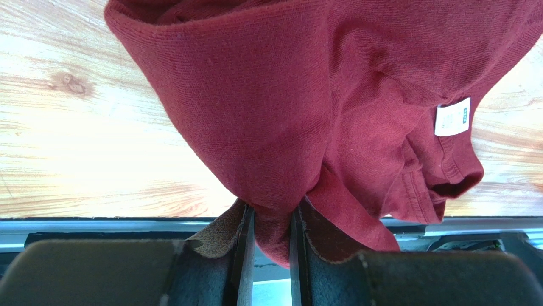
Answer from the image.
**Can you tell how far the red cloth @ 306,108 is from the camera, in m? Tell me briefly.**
Close to 0.101 m.

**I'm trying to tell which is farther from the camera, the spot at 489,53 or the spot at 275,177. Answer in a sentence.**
I'd go with the spot at 489,53.

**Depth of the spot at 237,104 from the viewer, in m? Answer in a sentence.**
That's 0.088 m.

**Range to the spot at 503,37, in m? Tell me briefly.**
About 0.135 m from the camera.

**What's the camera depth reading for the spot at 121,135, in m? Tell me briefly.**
About 0.148 m.

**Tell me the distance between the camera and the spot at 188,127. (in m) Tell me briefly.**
0.096 m.

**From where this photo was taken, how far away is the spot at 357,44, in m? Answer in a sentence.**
That's 0.129 m.

